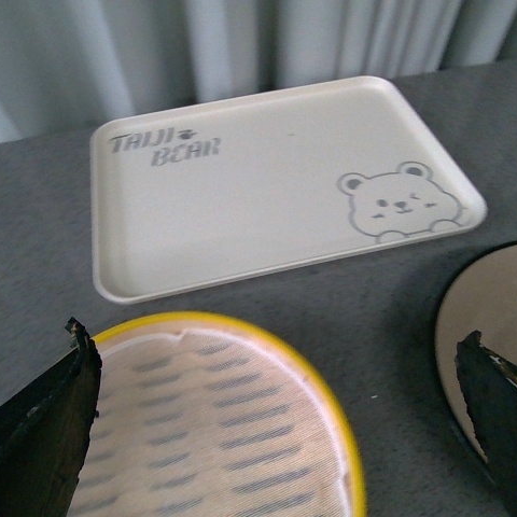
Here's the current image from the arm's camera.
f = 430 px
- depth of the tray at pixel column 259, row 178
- 48.7 centimetres
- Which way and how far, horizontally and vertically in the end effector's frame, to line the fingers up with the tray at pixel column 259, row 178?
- 1.8 centimetres right and 8.9 centimetres down
